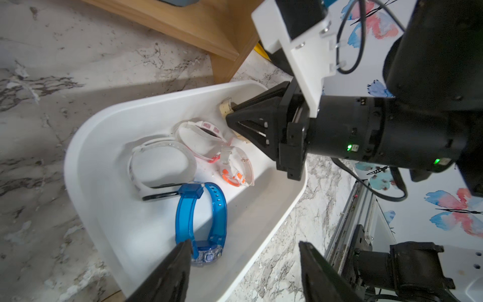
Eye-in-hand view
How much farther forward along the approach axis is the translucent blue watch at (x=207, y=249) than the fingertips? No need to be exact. 45 mm
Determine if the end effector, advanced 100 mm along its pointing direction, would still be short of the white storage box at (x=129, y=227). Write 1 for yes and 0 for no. 0
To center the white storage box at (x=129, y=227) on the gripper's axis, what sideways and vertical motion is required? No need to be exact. left: 105 mm, down: 39 mm
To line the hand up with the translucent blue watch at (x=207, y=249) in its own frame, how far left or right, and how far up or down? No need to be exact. left: 35 mm, down: 63 mm
